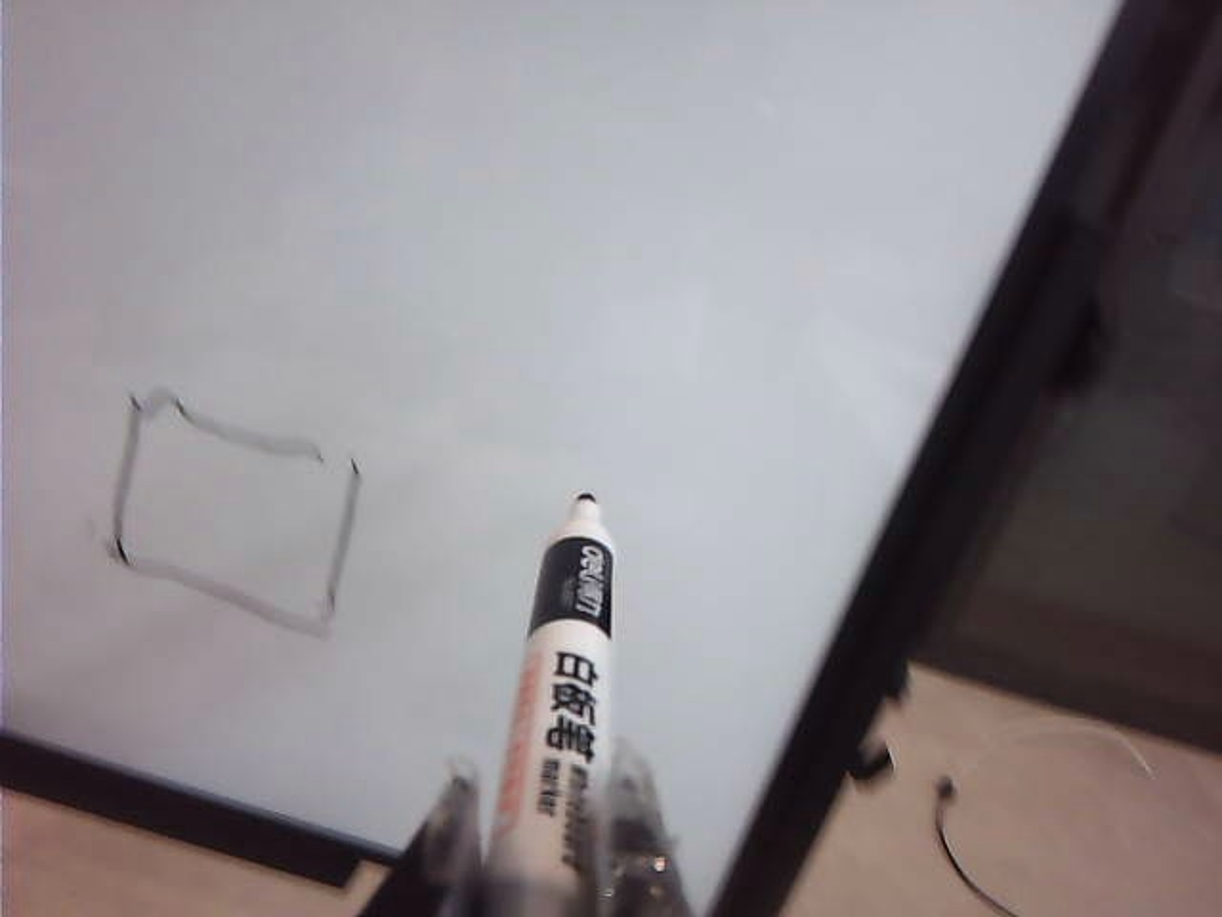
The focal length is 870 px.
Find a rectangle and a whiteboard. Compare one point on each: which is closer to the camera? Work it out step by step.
Rectangle: pixel (233, 511), depth ≈ 48.4 cm
Whiteboard: pixel (573, 232), depth ≈ 40.0 cm
Depths: 40.0 < 48.4
Closer to the camera: whiteboard
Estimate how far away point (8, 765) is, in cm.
54.7
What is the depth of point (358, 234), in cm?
41.4
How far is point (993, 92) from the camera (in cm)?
35.6
